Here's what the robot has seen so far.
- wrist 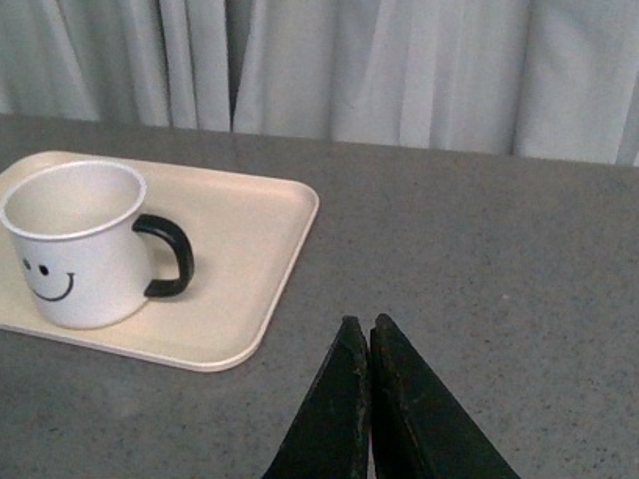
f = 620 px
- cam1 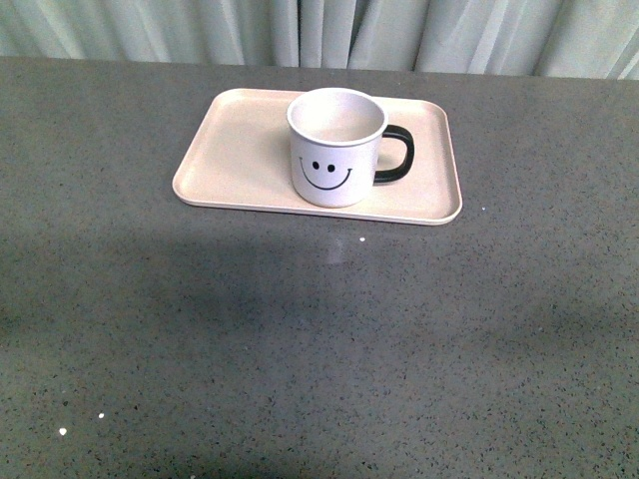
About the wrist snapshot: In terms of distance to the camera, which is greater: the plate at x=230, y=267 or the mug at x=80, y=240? plate
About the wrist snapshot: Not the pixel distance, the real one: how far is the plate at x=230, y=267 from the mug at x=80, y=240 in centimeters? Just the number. 14.1
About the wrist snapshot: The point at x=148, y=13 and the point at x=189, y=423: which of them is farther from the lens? point at x=148, y=13
